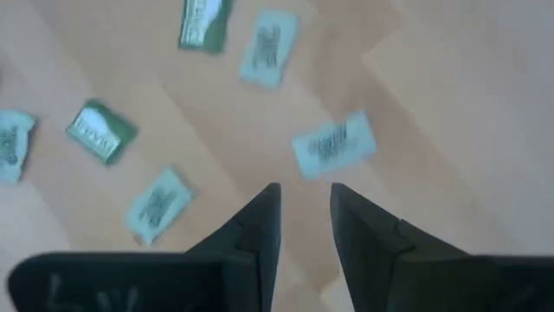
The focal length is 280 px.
### Guess how far the pale green packet at column 158, row 206 is from the lens. Answer in cm.
approx. 22.8 cm

### For the log: distance between the pale green packet at column 158, row 206 and the barcode at column 327, row 146, in cm?
approx. 14.4 cm

### Jaw opening for the barcode at column 327, row 146, in cm?
approx. 1.9 cm

### Work out how long the barcode at column 327, row 146 is. Answer in cm.
approx. 2.7 cm

### how long the pale green packet at column 158, row 206 is, in cm?
approx. 5.7 cm

